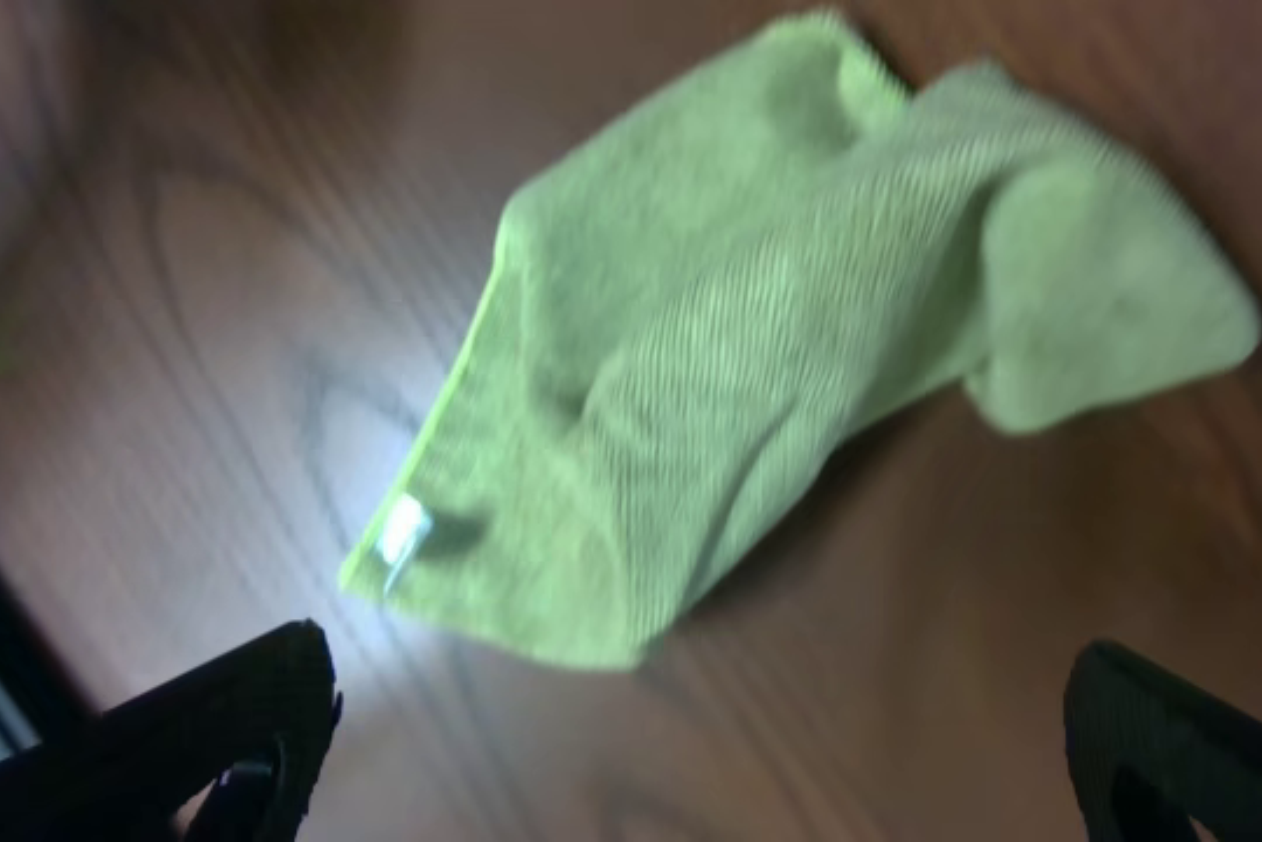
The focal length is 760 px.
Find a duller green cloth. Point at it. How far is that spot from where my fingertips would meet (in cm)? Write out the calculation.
Where the fingertips would meet: pixel (692, 696), depth: about 9.5 cm
Duller green cloth: pixel (819, 244), depth: about 18.1 cm
Ahead = object depth - fingertip depth = 18.1 - 9.5 = 8.6 cm
Right of the fingertips: about 3.0 cm
Down from the fingertips: about -7.6 cm
Total distance = sqrt(ahead^2 + right^2 + down^2) = sqrt(8.6^2 + 3.0^2 + (-7.6)^2) = 11.9 cm
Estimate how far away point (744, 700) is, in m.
0.27
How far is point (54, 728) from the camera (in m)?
0.30
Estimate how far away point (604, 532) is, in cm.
20.1
